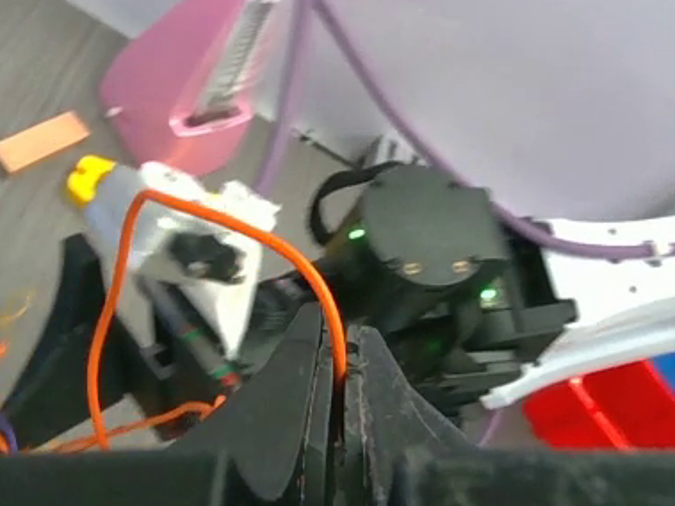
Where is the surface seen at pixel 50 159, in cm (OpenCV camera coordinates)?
(-22.6, -7.4, 61.1)

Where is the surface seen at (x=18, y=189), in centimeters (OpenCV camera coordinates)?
(-24.1, -4.8, 58.5)

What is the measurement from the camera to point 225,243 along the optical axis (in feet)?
0.93

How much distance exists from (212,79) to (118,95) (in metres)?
0.10

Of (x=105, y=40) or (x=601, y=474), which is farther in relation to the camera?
(x=105, y=40)

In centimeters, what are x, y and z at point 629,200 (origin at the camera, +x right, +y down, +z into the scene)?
(31.6, -5.7, 82.1)

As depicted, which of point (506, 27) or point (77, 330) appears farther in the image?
point (506, 27)

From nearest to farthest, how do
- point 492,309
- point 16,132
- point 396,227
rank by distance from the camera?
point 396,227 < point 492,309 < point 16,132

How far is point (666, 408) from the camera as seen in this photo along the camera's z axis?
765 mm

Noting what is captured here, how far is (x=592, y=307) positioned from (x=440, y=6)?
38.1 centimetres

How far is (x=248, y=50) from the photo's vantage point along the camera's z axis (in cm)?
57.8

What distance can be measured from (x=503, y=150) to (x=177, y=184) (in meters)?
0.56

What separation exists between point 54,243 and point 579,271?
1.263 ft

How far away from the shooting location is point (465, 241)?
31.9cm

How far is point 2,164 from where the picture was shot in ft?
1.88

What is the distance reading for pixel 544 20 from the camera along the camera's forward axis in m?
0.67

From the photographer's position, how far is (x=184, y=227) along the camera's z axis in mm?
273

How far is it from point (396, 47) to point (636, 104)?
235mm

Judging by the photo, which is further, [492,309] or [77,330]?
[492,309]

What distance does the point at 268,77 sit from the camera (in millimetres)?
781

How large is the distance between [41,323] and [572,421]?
1.541 feet

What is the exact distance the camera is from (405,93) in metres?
0.77

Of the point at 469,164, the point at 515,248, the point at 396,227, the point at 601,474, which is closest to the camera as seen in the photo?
the point at 601,474
